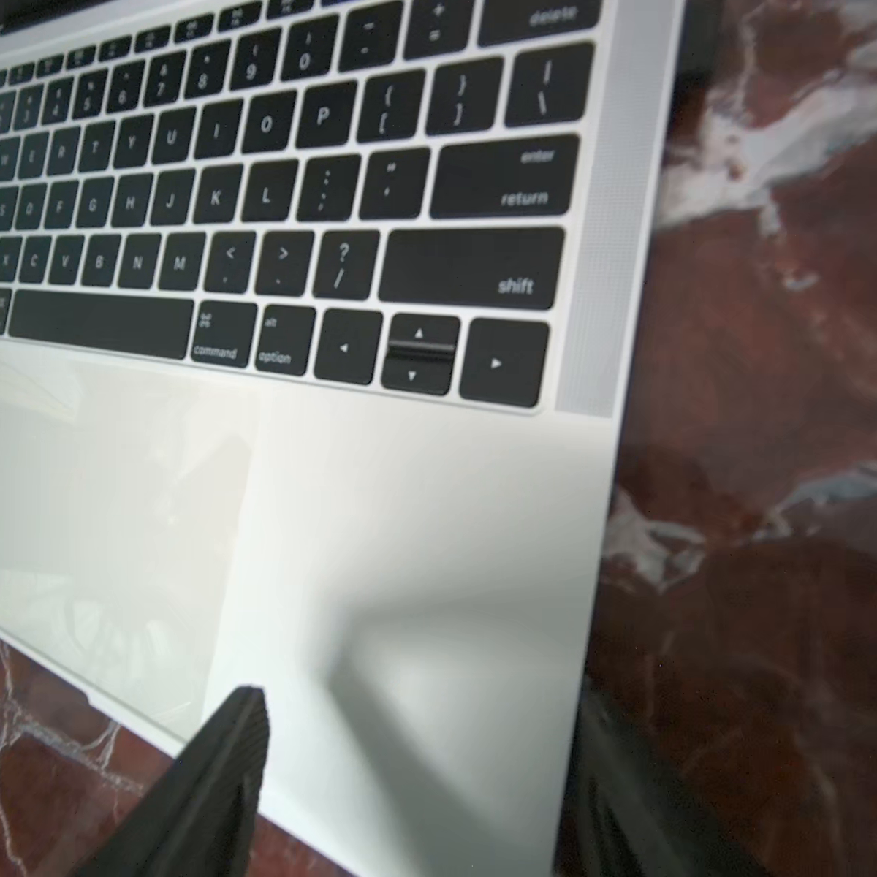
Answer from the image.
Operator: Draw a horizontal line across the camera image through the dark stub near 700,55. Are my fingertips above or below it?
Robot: below
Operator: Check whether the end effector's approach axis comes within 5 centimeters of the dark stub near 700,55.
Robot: no
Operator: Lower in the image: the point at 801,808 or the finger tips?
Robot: the point at 801,808
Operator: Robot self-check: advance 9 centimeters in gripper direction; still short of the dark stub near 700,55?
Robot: no
